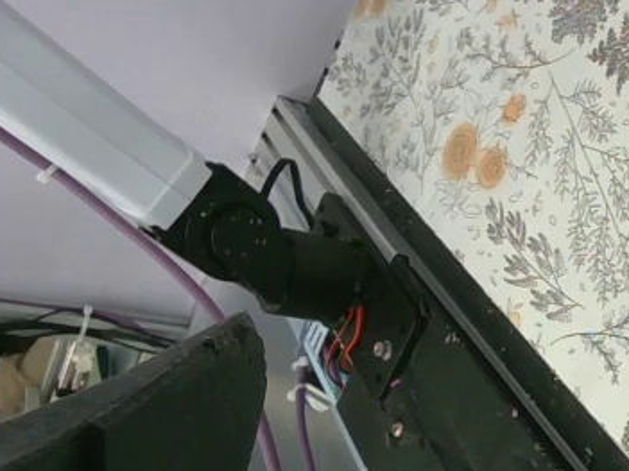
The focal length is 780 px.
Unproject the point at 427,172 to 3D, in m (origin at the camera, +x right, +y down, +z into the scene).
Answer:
(0.080, -0.044, 0.542)

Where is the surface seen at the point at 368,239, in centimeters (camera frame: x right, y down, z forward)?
(4.2, 0.3, 58.9)

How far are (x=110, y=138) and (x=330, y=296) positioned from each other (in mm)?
177

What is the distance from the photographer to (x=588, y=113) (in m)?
0.41

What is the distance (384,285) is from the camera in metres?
0.54

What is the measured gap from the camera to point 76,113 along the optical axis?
48.1 centimetres

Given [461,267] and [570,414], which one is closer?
[570,414]

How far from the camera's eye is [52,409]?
0.11 m

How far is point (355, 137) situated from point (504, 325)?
26.8 centimetres

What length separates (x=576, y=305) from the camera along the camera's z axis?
383mm

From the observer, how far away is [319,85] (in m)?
0.80

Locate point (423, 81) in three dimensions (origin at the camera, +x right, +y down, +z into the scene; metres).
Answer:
(0.082, -0.115, 0.573)

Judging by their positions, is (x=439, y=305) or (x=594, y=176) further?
(x=439, y=305)

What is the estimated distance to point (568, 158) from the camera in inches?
16.21

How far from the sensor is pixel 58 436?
94 mm

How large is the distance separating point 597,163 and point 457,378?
0.15 metres

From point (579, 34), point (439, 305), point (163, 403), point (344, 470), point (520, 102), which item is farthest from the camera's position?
point (344, 470)

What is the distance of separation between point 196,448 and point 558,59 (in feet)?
1.25

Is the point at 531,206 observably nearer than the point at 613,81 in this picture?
No

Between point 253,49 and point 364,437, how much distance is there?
17.06 inches

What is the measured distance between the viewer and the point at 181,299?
0.93 meters

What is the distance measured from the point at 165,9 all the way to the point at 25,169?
20.1 centimetres

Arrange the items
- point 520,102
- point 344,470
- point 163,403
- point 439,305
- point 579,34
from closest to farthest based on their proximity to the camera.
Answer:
point 163,403, point 579,34, point 520,102, point 439,305, point 344,470
